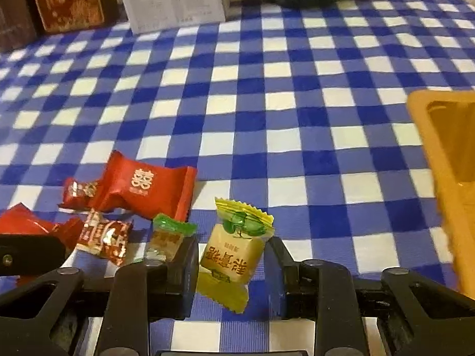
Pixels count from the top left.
At its longest, the yellow candy packet located at 233,252 measures roughly four centimetres.
The breadth of the yellow candy packet located at 233,252 is about two centimetres.
Judging by eye, the yellow candy packet located at 233,252 is fourteen centimetres from the camera.
